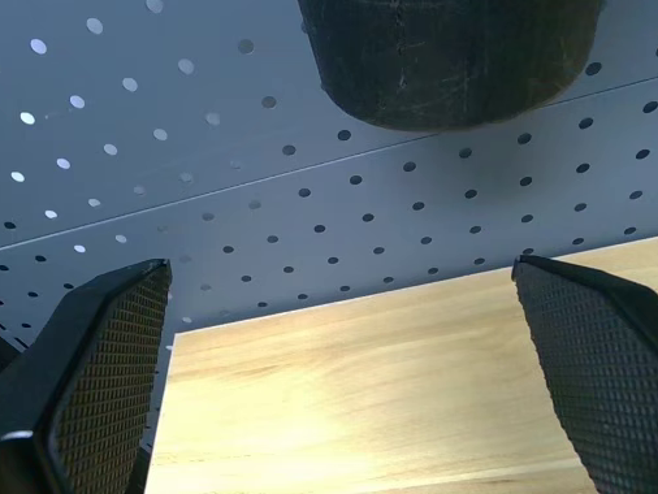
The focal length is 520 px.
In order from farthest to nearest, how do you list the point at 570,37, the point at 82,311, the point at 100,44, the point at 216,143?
the point at 216,143, the point at 100,44, the point at 570,37, the point at 82,311

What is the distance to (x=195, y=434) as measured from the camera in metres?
0.269

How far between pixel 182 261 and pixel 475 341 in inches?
6.09

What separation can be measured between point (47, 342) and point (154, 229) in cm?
19.6

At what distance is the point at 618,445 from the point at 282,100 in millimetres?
165

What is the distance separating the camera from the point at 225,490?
9.67 inches

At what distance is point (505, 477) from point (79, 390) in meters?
0.198

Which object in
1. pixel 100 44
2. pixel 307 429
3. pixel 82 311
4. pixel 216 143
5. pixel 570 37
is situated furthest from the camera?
pixel 307 429

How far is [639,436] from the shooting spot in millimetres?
71

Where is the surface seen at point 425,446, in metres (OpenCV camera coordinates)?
(0.042, 0.088, 0.232)

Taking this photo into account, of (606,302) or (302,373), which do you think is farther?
(302,373)

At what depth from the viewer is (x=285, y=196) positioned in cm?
23.8

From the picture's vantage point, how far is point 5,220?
0.247 meters

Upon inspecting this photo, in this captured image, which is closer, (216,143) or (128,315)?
(128,315)

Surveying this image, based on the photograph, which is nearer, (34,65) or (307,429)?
(34,65)

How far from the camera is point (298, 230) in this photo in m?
0.255

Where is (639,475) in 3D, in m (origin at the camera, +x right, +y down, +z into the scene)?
(0.041, 0.031, 0.071)

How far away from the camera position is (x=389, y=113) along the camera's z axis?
0.354ft

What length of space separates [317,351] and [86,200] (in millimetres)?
140

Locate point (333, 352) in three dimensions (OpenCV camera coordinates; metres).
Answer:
(0.002, 0.056, 0.275)

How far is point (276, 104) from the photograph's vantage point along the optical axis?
20.5 cm

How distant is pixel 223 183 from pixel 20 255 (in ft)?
0.414

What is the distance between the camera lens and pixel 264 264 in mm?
275
